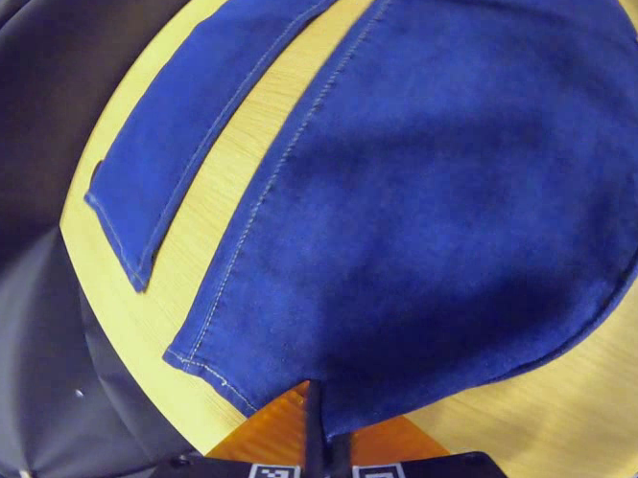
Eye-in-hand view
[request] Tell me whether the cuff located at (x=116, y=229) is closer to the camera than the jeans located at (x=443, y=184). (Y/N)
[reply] N
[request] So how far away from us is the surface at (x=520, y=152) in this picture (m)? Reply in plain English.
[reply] The z-distance from the camera to the surface at (x=520, y=152) is 0.105 m.
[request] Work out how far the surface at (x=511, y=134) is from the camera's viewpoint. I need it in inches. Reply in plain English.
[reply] In camera coordinates, the surface at (x=511, y=134) has a depth of 4.2 in.
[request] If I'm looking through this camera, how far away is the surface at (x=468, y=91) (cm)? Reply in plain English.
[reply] The surface at (x=468, y=91) has a depth from the camera of 11.8 cm.
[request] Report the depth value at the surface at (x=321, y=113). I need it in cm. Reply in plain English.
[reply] The camera is separated from the surface at (x=321, y=113) by 15.7 cm.
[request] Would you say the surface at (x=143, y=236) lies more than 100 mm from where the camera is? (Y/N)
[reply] Y
